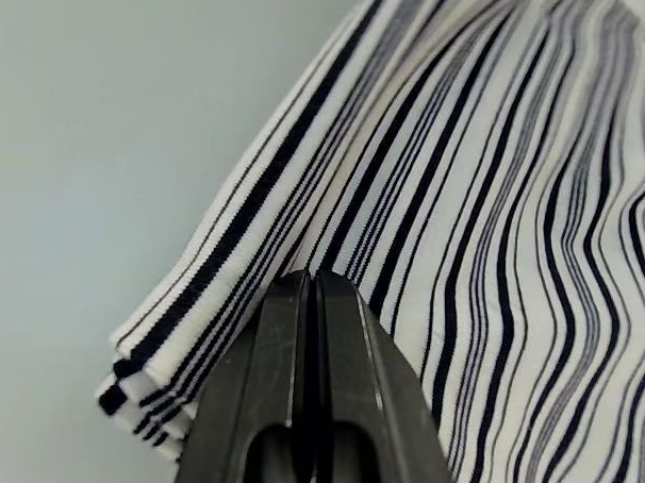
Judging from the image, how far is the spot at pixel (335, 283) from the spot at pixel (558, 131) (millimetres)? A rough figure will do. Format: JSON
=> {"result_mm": 133}
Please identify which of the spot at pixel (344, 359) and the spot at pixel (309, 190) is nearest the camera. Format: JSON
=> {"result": "spot at pixel (344, 359)"}
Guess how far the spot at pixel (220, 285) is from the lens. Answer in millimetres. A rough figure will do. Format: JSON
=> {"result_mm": 80}
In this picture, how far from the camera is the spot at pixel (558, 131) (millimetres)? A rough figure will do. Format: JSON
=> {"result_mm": 145}
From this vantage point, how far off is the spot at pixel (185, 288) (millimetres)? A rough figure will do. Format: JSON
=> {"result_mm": 76}
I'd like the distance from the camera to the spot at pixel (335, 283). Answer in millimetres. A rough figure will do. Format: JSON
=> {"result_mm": 79}
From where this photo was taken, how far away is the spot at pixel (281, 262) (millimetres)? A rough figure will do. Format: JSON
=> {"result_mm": 92}
